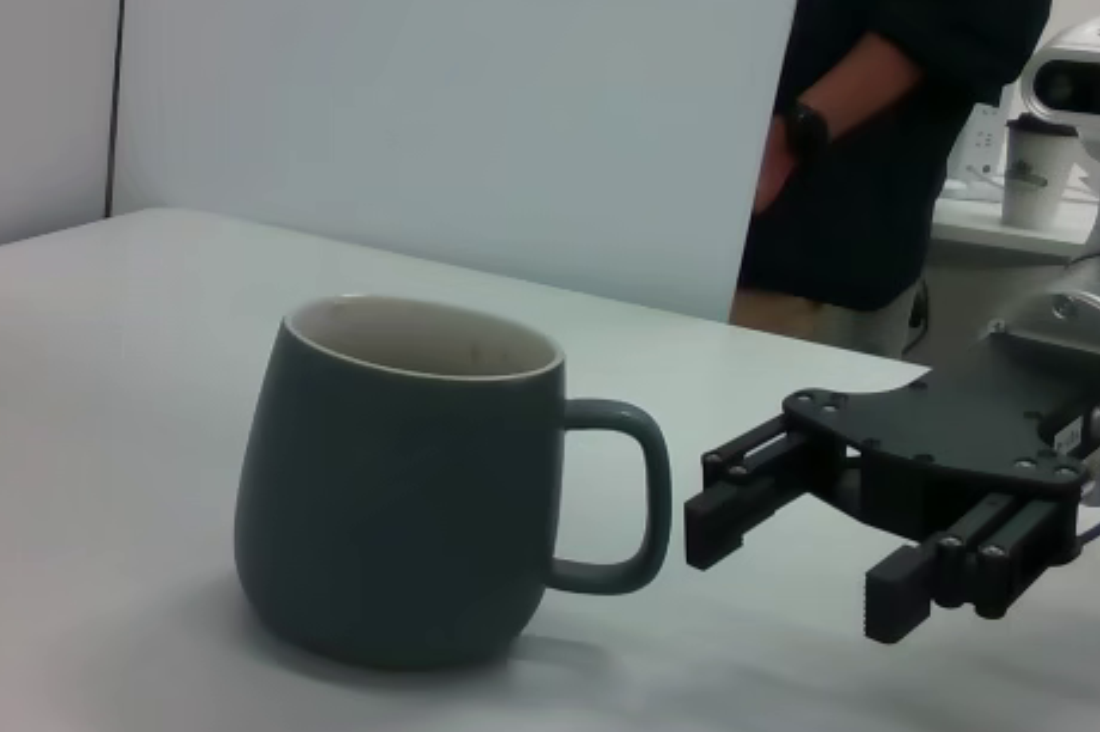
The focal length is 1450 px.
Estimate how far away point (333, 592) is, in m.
0.397
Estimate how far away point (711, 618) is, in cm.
46.7
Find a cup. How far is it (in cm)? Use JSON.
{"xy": [400, 484], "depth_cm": 38.7}
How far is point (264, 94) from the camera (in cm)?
88.4
